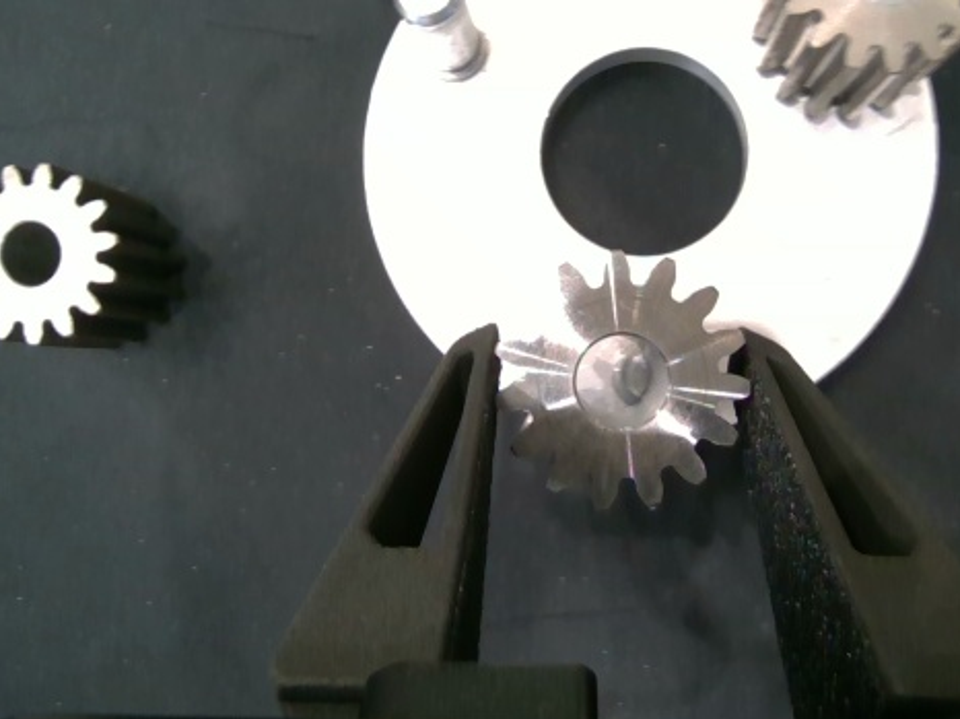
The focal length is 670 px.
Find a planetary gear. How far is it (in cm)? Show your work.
Pixel: (71, 264)
Edge pixels: (51, 342), (75, 177)
Span in pixels = sqrt((75 - 51)**2 + (342 - 177)**2) = 167 px
Real span ~ 3.9 cm
Distance from the camera = focal length * real span / span in pixels = 670 * 3.9 / 167 = 15.6 cm
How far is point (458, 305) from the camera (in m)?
0.166
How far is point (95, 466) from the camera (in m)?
0.178
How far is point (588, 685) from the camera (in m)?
0.062
